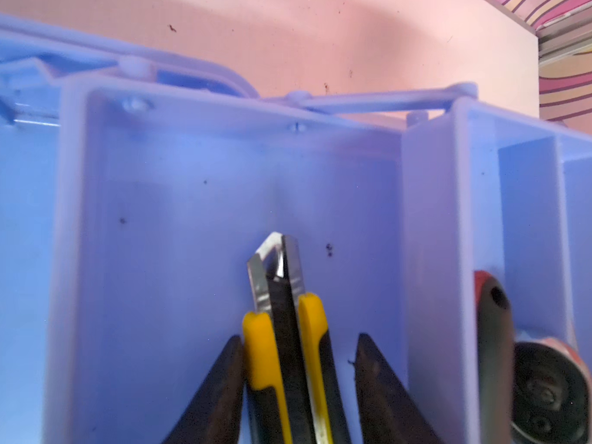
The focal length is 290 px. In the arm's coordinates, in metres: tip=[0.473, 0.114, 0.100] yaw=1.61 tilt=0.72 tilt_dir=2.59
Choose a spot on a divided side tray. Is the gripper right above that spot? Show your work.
Divided side tray: at (590, 241)
Spot straight below the gripper: (291, 351)
Gap right in the image ≈ 0.138 m
Gap up in the image ≈ 0.030 m
Image right, in the arm's axes = (cos(yaw), sin(yaw)) = (cos(1.61), sin(1.61)) = (-0.039, 0.999)
Image up, in the arm's axes = (-sin(yaw), cos(yaw)) = (-0.999, -0.039)
Move = gap right × image right + gap up × image up = 0.138 × (-0.039, 0.999) + 0.030 × (-0.999, -0.039) = (-0.035, 0.137) m
New position = tip + move = (0.473, 0.114) + (-0.035, 0.137) = (0.438, 0.251) m
Distance to move = √((-0.035)² + 0.137²) = 0.141 m
Lined up (within 0.02 m)? 0.141 ≥ 0.02, so no
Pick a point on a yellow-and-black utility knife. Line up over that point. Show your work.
Yellow-and-black utility knife: at (278, 268)
Spot straight below the gripper: (291, 351)
Gap right in the image ≈ -0.002 m
Gap up in the image ≈ 0.024 m
Image right, in the arm's axes = (cos(yaw), sin(yaw)) = (cos(1.61), sin(1.61)) = (-0.039, 0.999)
Image up, in the arm's axes = (-sin(yaw), cos(yaw)) = (-0.999, -0.039)
Move = gap right × image right + gap up × image up = -0.002 × (-0.039, 0.999) + 0.024 × (-0.999, -0.039) = (-0.024, -0.003) m
New position = tip + move = (0.473, 0.114) + (-0.024, -0.003) = (0.449, 0.111) m
Distance to move = √((-0.024)² + (-0.003)²) = 0.024 m
Lined up before moving (within 0.02 m)? 0.024 ≥ 0.02, so no
